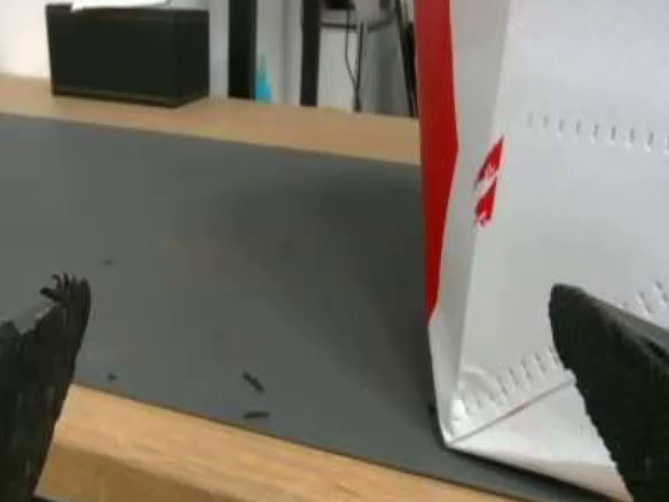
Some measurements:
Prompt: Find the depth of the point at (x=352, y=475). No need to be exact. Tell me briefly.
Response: About 22 cm from the camera.

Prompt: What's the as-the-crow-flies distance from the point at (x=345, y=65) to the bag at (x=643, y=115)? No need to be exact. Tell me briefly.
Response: Roughly 193 cm in a straight line.

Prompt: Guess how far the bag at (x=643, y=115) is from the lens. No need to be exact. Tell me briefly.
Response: Approximately 19 cm.

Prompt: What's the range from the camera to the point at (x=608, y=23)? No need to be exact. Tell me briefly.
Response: 19 cm.

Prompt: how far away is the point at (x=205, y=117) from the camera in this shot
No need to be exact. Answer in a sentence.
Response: It's about 73 cm away.

